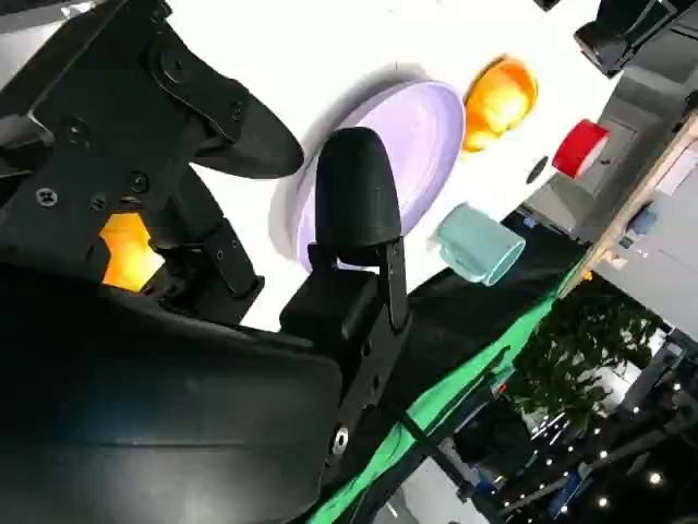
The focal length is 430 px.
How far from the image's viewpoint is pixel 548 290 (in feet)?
3.529

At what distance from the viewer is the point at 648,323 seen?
3.468m

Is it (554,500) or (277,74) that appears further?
(554,500)

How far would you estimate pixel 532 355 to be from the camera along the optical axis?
12.335 ft

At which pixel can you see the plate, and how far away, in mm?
[409,135], 374 mm

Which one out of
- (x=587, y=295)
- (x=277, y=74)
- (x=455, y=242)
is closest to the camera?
(x=277, y=74)

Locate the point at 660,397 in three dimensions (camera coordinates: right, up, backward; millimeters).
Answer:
(3082, -1305, -4193)

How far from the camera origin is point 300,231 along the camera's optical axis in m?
0.328

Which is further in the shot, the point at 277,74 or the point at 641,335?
the point at 641,335

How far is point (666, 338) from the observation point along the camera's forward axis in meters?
4.073

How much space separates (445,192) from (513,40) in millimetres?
174

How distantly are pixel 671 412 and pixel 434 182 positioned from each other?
5055 mm

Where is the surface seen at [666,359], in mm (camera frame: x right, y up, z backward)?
(3078, -905, -4101)

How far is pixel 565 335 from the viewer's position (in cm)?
366.2

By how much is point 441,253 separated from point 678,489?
196.95 inches

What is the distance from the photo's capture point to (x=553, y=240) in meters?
1.147

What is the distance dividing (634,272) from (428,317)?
6.369 ft

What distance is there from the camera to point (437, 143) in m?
0.399
